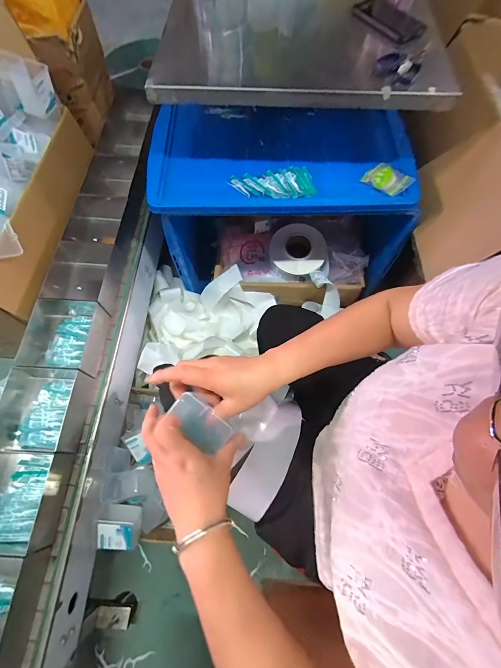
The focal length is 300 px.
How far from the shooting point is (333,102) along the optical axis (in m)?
0.60

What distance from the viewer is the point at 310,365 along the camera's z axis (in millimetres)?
383

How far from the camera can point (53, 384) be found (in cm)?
64.7

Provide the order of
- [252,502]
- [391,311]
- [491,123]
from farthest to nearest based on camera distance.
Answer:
[491,123] → [252,502] → [391,311]

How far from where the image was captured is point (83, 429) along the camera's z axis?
0.63m

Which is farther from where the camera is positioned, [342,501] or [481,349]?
[342,501]

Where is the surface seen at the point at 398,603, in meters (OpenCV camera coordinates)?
(0.109, 0.197, 0.220)

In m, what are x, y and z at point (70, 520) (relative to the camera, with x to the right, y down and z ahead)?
(-0.346, 0.358, 0.577)

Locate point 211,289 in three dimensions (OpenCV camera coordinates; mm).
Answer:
(-123, -140, 940)

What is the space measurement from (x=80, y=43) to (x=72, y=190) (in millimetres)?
390

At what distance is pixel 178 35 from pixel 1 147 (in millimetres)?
708

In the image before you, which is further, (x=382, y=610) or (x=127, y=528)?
(x=127, y=528)

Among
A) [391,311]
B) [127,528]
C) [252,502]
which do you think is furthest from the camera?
[127,528]

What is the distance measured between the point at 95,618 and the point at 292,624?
1.516 ft

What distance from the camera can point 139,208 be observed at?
2.673 feet

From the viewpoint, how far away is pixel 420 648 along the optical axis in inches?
7.74

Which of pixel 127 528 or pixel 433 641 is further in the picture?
pixel 127 528

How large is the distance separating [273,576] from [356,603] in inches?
26.22

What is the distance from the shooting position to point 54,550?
543 mm

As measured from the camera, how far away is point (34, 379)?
26.38 inches

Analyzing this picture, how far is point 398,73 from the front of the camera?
1.926 feet

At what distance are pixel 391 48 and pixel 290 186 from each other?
33.9 cm

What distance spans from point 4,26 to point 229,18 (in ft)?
1.87
